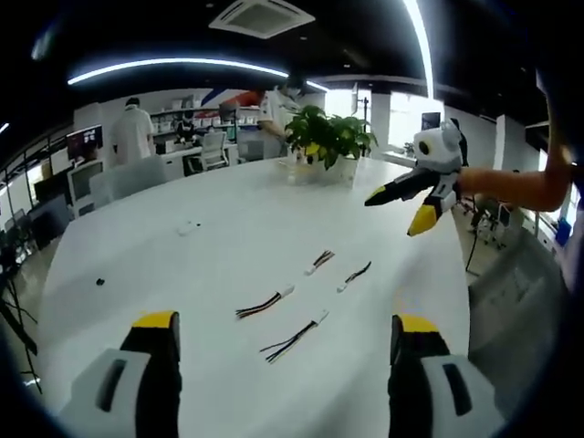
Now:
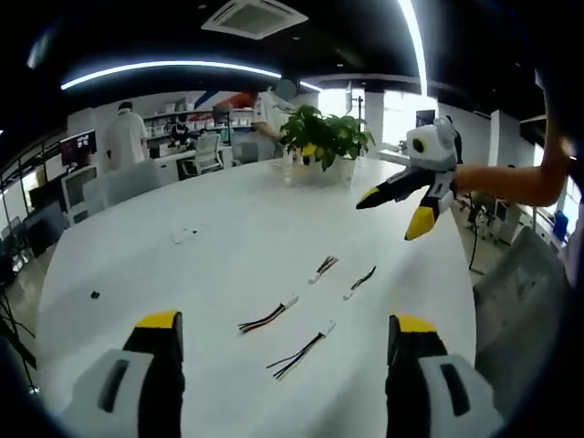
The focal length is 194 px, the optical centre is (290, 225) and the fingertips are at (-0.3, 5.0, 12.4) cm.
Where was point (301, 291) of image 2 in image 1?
[297, 282]
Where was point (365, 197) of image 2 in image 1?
[372, 195]
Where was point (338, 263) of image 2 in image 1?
[334, 257]
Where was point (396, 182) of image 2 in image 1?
[403, 182]
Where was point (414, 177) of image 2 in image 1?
[421, 178]
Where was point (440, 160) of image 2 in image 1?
[445, 162]
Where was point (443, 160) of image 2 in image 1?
[447, 162]
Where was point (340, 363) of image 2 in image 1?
[331, 350]
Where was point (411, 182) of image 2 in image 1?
[418, 182]
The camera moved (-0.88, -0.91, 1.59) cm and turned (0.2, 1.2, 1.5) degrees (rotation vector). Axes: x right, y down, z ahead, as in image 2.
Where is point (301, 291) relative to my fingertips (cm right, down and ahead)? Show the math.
Match in image 1: (297, 282)
Lens distortion: small
Without the rotation = (297, 282) rotated by (-0.2, -1.2, -1.5) degrees = (294, 283)
Shift in y = 283 − 291 = -8 px, too small to triangulate
Estimated depth ≈ 26.9 cm
Right of the camera ≈ 1.6 cm
Down from the camera ≈ 9.6 cm
Offset = (right, down, depth) − fingertips = (1.6, 9.6, 26.9) − (-0.3, 5.0, 12.4) = (1.9, 4.6, 14.5) cm
Would the fingertips close on that exact spot? no
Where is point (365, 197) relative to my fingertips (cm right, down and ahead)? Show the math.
Match in image 1: (372, 195)
Lens distortion: small
Without the rotation = (372, 195) rotated by (-0.2, -1.2, -1.5) degrees = (366, 194)
Shift in y = 194 − 197 = -3 px, too small to triangulate
Estimated depth ≈ 26.9 cm
Right of the camera ≈ 11.1 cm
Down from the camera ≈ -4.2 cm
Offset = (right, down, depth) − fingertips = (11.1, -4.2, 26.9) − (-0.3, 5.0, 12.4) = (11.4, -9.2, 14.5) cm
Would the fingertips close on that exact spot? no
